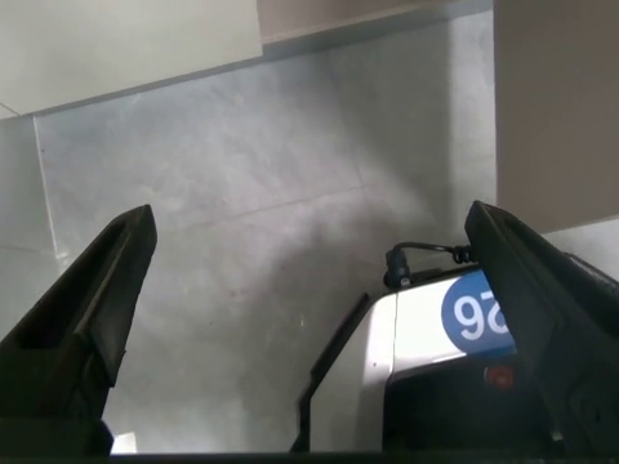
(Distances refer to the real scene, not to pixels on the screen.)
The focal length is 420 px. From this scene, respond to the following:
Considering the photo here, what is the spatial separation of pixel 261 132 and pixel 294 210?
15.9 cm

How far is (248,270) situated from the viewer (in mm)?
743

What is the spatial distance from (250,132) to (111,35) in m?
0.301

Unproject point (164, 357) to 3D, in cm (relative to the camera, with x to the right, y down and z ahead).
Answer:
(-25.3, 21.9, 71.7)

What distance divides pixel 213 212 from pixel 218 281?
0.411ft

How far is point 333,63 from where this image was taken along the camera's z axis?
800 millimetres

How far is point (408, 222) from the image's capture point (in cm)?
77.2

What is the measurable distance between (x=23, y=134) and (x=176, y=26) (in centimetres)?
37.7

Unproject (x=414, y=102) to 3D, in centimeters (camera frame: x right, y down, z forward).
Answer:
(19.4, -24.1, 80.1)

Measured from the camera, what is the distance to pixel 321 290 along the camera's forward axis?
2.449 feet

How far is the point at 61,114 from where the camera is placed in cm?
75.7

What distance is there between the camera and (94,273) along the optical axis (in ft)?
0.501

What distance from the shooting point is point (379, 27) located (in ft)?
2.501

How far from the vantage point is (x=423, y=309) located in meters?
0.496

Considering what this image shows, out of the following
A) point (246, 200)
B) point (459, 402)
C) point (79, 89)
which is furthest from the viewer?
point (246, 200)

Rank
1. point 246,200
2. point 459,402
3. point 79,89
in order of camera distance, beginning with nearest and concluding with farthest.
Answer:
point 459,402, point 79,89, point 246,200

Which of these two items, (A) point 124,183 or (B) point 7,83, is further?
(A) point 124,183

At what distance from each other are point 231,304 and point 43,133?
47.0 centimetres

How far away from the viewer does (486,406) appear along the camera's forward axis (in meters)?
0.482

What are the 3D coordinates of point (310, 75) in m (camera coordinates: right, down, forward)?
(0.000, -0.293, 0.794)

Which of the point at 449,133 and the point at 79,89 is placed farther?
the point at 449,133

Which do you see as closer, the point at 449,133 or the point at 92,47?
the point at 92,47

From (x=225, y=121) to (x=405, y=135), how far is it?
334 mm
